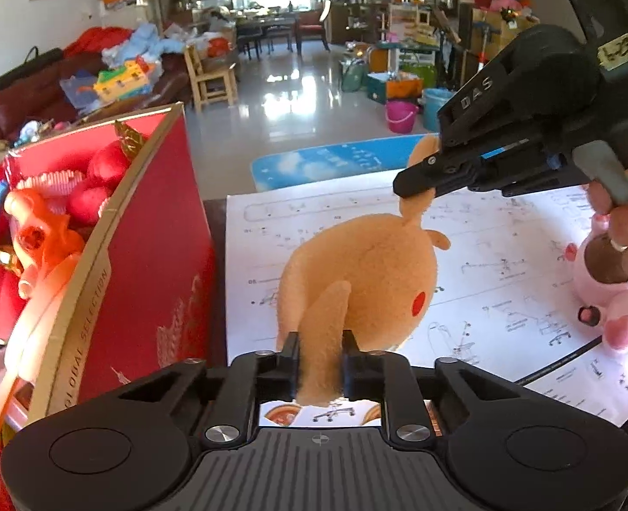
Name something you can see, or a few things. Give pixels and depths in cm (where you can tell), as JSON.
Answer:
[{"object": "red box", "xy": [144, 270], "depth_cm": 20.6}, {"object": "pink plush", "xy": [614, 296]}, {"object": "printed sheet", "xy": [501, 248], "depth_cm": 42.4}, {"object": "orange plush toy", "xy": [361, 270]}]

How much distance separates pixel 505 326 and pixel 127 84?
2.155 meters

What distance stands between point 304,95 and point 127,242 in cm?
276.9

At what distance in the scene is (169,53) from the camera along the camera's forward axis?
83.36 inches

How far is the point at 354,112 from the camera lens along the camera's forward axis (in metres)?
2.207

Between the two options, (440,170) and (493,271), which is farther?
(493,271)

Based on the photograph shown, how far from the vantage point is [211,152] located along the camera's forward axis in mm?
1854

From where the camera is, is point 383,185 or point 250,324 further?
point 383,185

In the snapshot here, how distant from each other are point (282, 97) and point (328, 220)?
8.193 ft

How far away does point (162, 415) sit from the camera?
6.3cm

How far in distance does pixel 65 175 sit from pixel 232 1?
17.749ft

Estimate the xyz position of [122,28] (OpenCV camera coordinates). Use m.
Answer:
(-1.601, -1.896, 1.889)

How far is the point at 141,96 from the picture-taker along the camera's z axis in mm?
1626

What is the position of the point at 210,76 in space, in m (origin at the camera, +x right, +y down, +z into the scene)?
(-0.844, -1.448, 2.284)

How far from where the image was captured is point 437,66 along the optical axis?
2399 millimetres

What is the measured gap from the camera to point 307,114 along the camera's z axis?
2.211 meters

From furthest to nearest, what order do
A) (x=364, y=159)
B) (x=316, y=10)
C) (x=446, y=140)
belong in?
(x=316, y=10) > (x=364, y=159) > (x=446, y=140)

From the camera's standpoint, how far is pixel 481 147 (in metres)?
0.139
